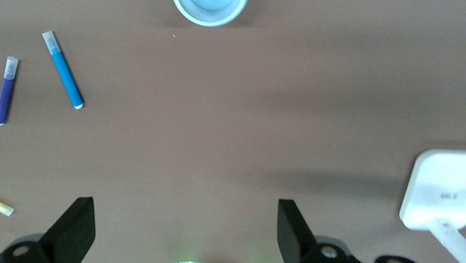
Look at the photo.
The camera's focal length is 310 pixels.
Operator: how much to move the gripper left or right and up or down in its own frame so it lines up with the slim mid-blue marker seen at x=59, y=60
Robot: left 22.8 centimetres; up 7.3 centimetres
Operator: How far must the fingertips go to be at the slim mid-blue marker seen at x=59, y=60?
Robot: roughly 42.1 centimetres
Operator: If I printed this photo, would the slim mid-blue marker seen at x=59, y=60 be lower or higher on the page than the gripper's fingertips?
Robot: higher
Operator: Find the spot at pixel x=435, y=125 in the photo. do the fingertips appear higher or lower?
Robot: lower
